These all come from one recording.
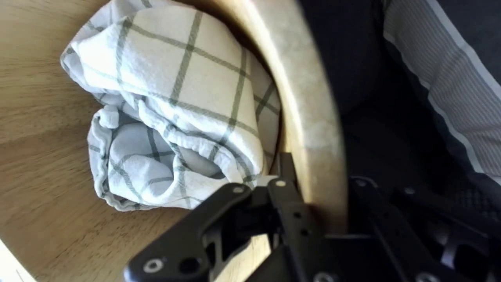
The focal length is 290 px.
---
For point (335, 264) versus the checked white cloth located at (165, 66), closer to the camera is point (335, 264).
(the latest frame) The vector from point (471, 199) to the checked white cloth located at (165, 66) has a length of 54.1 centimetres.
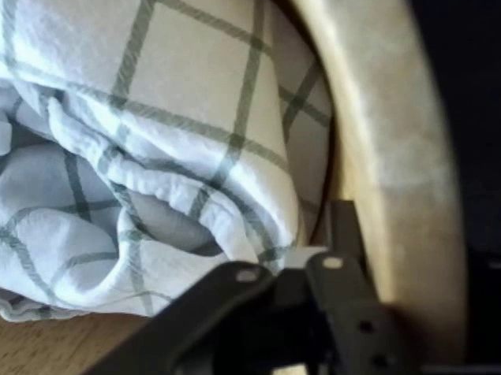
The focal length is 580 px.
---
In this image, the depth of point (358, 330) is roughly 9.7 centimetres.
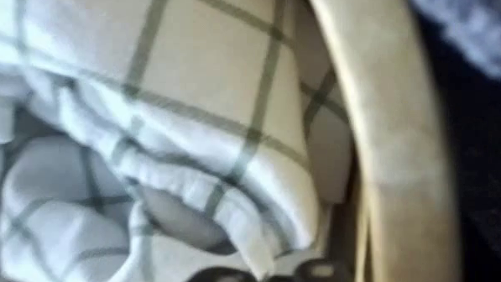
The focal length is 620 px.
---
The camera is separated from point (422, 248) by 10.9 centimetres.
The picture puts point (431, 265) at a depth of 11.0 centimetres.
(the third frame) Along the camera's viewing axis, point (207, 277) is 12.1 centimetres out.
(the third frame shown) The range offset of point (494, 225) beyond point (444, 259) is 13.2 centimetres.
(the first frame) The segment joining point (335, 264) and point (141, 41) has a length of 14.9 centimetres.
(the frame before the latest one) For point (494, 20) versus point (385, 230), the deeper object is point (494, 20).
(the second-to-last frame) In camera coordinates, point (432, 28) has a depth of 25.5 centimetres.
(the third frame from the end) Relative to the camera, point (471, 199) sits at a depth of 48.1 centimetres.
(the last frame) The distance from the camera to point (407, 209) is 10.7 centimetres.
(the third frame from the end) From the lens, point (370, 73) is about 52.8 centimetres away.
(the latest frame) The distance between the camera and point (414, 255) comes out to 10.9 centimetres.
